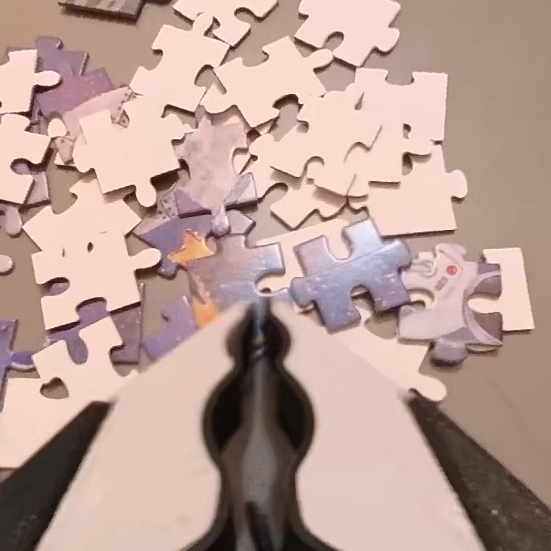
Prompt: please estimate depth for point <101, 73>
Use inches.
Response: 7.7

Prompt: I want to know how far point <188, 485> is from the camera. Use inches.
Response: 2.9

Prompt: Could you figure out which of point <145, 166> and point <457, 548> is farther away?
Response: point <145, 166>

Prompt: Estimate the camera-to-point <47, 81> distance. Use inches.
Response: 7.7

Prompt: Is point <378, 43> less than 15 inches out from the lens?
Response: Yes

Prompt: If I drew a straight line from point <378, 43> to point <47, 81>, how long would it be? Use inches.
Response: 4.8

